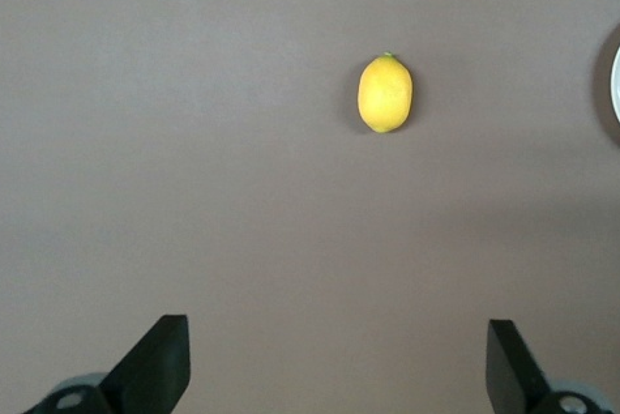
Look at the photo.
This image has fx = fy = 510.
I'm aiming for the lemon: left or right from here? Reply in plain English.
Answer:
For alignment with the lemon, the direction of travel is right.
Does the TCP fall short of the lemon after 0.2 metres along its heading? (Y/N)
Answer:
Y.
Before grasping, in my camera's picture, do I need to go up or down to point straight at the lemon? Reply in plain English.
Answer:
To point straight at the lemon, the robot's hand shifts in its camera picture up.
